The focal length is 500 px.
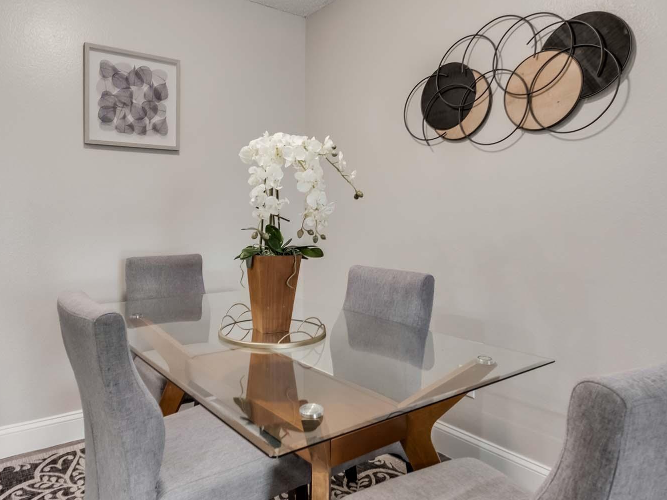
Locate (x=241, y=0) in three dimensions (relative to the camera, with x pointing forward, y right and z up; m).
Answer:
(2.94, -0.58, 1.55)

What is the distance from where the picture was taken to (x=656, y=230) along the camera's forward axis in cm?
184

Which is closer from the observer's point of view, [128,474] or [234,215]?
[128,474]

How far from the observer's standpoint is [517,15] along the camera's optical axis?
215 cm

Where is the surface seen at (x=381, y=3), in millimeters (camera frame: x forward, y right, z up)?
(2744, 258, 1385)

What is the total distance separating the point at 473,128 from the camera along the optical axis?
2.34m

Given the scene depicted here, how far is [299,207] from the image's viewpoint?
11.0 ft

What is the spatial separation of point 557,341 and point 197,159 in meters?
2.02

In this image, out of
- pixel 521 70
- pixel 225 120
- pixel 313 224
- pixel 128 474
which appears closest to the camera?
pixel 128 474

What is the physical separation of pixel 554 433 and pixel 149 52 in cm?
264

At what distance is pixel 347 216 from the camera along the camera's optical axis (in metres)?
3.05

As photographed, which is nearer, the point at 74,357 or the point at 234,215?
the point at 74,357

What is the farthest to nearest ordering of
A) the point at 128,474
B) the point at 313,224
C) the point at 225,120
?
1. the point at 225,120
2. the point at 313,224
3. the point at 128,474

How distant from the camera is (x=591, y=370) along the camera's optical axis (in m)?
2.04

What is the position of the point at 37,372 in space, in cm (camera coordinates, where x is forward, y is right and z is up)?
(233, -145, -59)

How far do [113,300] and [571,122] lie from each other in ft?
7.44

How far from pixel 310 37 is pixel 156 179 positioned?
145cm

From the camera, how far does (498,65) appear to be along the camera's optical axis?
7.33 feet

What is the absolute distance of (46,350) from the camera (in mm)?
2347

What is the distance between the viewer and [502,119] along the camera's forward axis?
224 centimetres

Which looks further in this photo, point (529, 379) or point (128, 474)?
point (529, 379)

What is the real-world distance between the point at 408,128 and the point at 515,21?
703 millimetres

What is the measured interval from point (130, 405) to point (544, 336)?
1681mm
